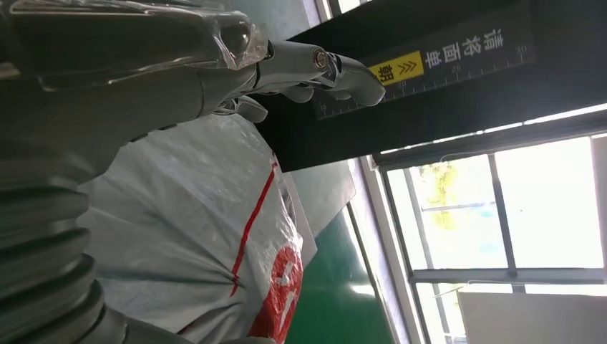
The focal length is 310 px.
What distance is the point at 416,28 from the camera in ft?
0.82

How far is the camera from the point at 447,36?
0.24 metres

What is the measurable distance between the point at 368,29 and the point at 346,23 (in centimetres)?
2.2

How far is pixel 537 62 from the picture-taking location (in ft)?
0.72

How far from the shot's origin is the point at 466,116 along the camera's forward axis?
255 mm

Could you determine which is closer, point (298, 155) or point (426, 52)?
point (426, 52)

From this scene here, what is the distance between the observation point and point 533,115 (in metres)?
0.23

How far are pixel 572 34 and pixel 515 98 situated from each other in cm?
5.0

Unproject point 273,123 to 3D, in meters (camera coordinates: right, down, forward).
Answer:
(-0.035, -0.053, 0.354)

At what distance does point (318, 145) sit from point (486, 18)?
182 millimetres

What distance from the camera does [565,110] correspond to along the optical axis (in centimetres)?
22.3

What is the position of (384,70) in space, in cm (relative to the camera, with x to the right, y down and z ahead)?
(7.1, -8.8, 27.4)

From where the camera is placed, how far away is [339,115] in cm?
31.0

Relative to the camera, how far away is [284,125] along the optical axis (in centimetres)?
34.6

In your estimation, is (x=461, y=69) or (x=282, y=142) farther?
(x=282, y=142)

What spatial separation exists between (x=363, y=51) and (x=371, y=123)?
0.215ft

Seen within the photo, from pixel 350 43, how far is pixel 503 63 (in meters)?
0.12

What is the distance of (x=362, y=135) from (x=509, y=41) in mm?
137

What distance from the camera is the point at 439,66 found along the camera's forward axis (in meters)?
0.25

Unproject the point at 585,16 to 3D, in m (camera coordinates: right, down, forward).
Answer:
(0.185, -0.100, 0.202)
